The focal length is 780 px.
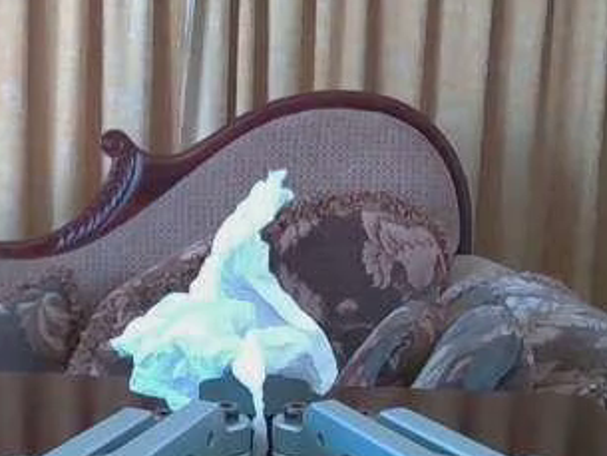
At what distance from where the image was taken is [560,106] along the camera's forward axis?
7.838ft

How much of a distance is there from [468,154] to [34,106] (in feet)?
4.175

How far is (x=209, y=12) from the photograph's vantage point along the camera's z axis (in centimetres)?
219.1

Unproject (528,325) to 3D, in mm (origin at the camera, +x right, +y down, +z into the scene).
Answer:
(341, 149, 1245)

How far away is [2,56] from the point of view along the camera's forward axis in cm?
213.6

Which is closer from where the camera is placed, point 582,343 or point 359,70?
point 582,343

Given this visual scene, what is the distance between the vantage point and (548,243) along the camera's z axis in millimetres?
2416

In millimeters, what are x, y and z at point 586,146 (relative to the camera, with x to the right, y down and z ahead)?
(815, -240, 2366)

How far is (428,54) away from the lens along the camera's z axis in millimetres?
2326

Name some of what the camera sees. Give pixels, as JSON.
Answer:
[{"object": "crumpled white tissue", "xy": [227, 305]}]

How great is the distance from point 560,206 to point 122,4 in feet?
4.620

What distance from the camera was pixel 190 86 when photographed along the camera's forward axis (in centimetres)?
220.8

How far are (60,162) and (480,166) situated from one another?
4.049 feet

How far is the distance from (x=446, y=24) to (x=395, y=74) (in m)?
0.206

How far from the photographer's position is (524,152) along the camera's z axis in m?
2.375

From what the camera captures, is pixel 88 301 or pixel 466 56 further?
pixel 466 56

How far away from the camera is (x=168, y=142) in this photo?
2.229 metres

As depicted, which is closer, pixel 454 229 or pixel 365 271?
pixel 365 271
